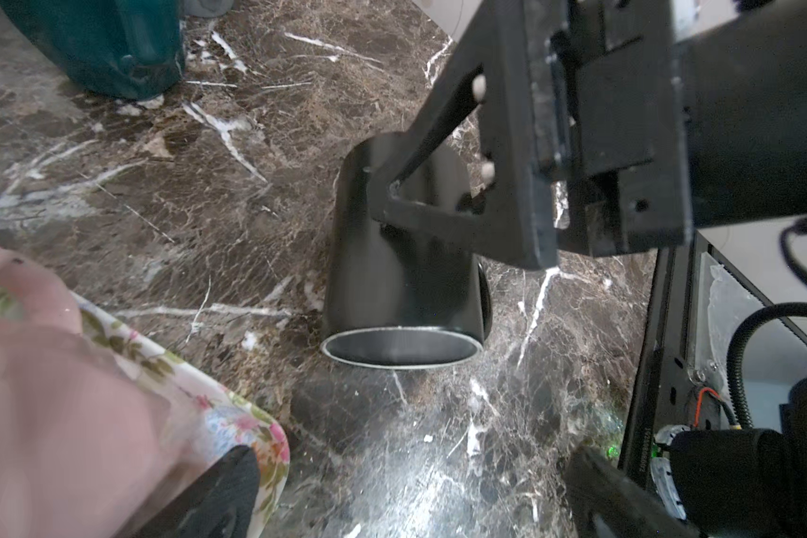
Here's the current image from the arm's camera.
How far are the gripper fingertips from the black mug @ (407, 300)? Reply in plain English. From the fingertips, the distance to the black mug @ (407, 300) comes to 56 millimeters.
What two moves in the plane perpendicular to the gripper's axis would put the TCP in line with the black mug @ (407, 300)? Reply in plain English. Aligning the claw with the black mug @ (407, 300) in the gripper's own frame takes 2 millimeters to the left and 23 millimeters up.
